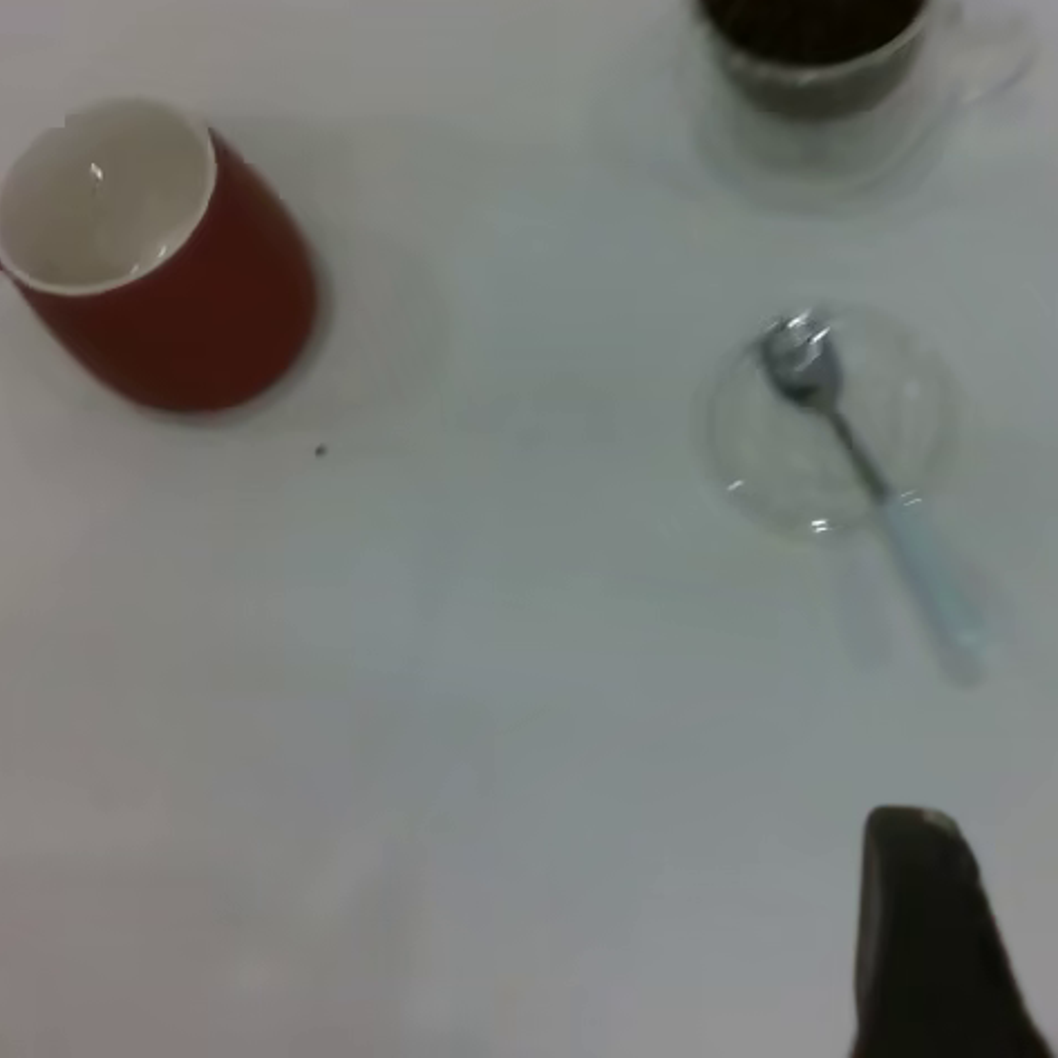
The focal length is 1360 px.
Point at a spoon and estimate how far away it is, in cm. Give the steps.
Pixel: (799, 343)
Edges: (785, 319), (951, 651)
Apparent span = sqrt((951 - 785)**2 + (651 - 319)**2) = 371 px
Physical span ~ 13.4 cm
Depth = focal length * physical span / apparent span = 1360 * 13.4 / 371 = 49.1 cm
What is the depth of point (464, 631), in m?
0.465
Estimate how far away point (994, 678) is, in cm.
43.4
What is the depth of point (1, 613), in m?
0.493
